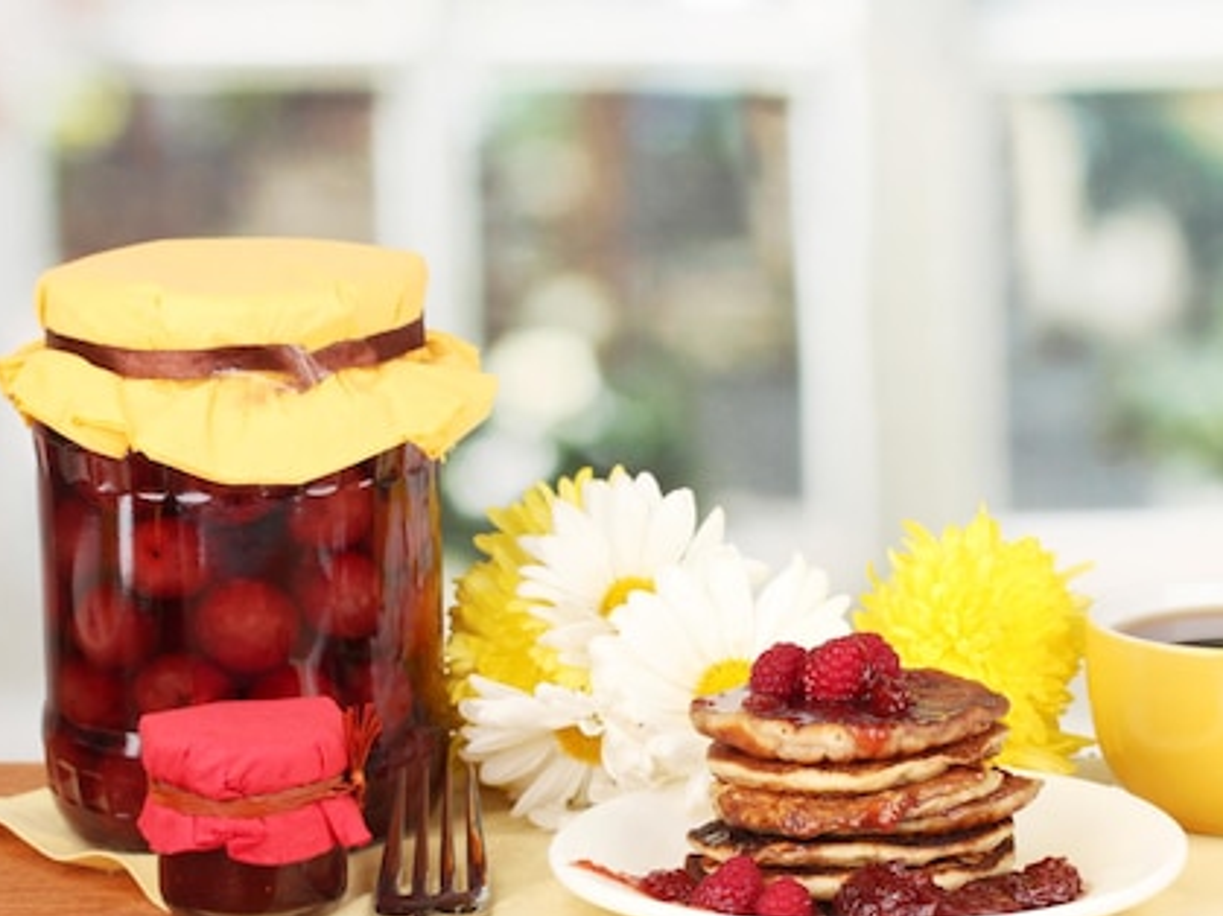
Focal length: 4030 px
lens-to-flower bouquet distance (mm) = 1215
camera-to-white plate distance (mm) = 1174
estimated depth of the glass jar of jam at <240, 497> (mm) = 1166
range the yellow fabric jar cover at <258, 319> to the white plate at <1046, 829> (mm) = 271
